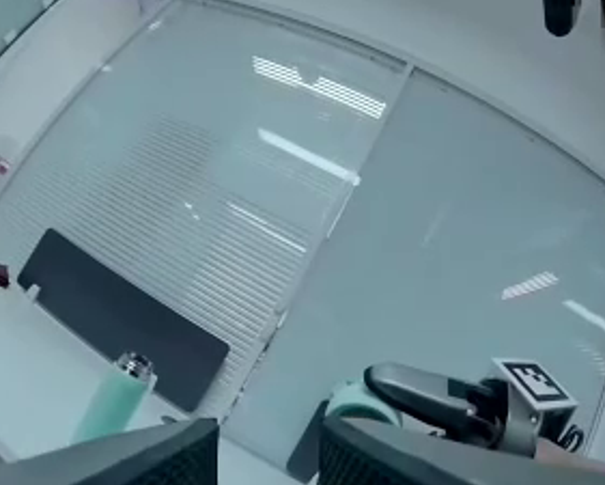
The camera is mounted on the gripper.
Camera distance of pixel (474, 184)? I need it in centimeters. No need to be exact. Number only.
122
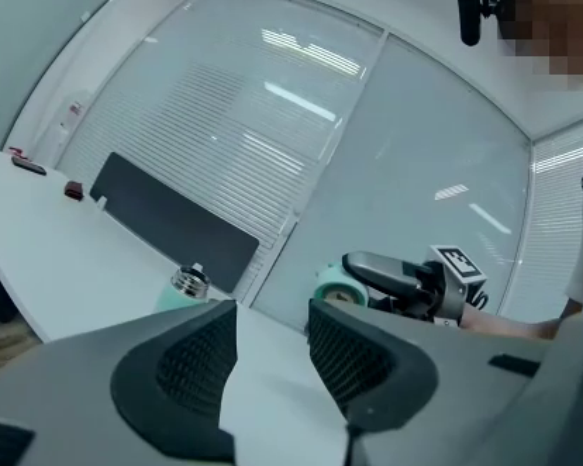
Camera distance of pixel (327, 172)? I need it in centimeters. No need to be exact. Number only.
87
